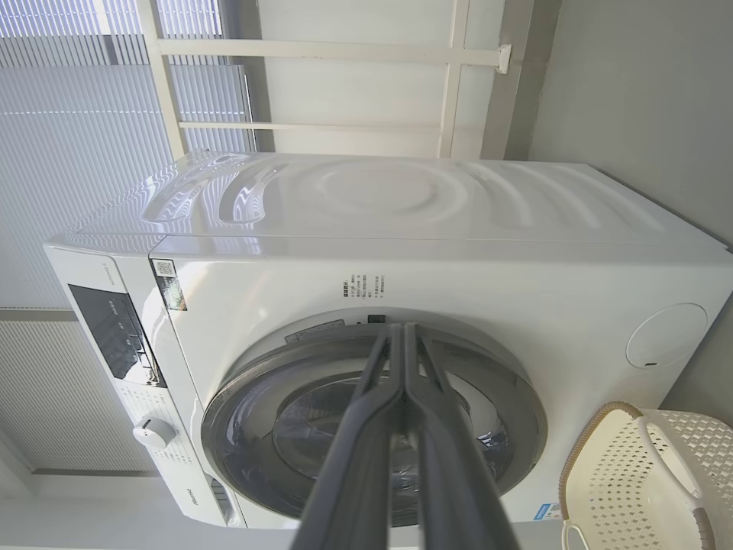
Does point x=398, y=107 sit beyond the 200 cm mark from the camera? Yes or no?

No

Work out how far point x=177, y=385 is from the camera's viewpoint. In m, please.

Point x=177, y=385 lies at roughly 0.441 m from the camera.

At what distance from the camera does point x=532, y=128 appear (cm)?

Point x=532, y=128 appears at a camera distance of 94.3 cm.

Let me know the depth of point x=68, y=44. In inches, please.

The estimated depth of point x=68, y=44 from the camera is 40.3 in.

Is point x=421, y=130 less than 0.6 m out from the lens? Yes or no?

No

